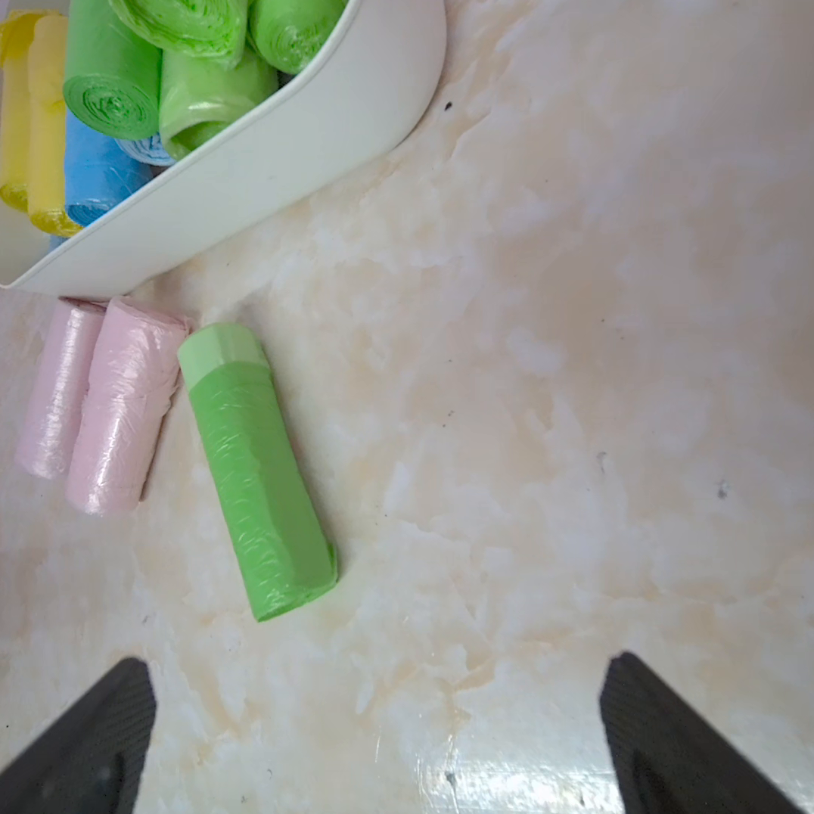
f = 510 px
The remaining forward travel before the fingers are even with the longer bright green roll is 6.0 in.
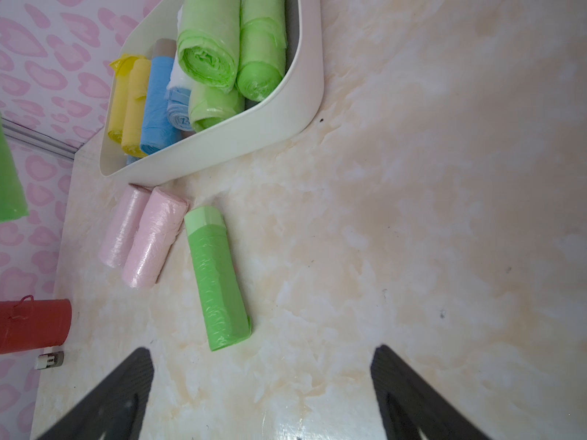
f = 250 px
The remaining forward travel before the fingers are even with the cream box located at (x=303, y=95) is 7.6 in.
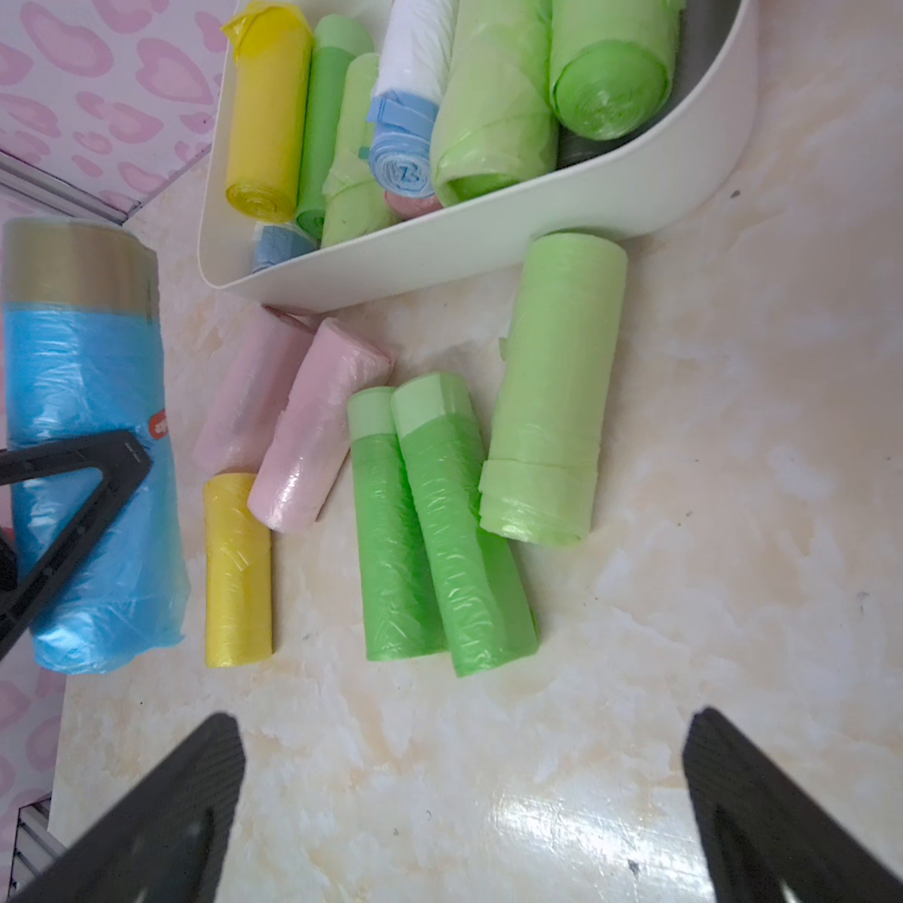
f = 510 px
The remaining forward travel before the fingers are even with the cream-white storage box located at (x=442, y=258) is 9.3 in.
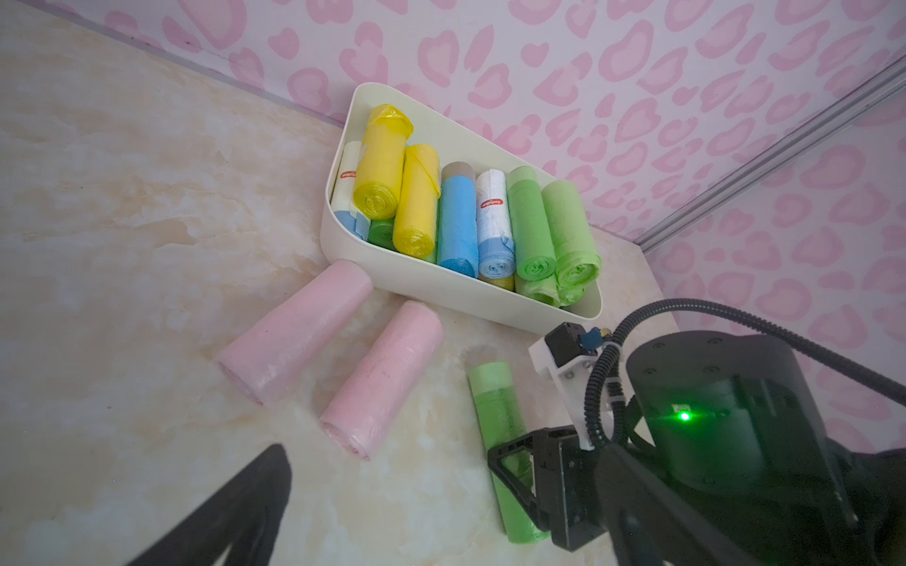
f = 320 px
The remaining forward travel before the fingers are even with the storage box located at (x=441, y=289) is 9.2 in.
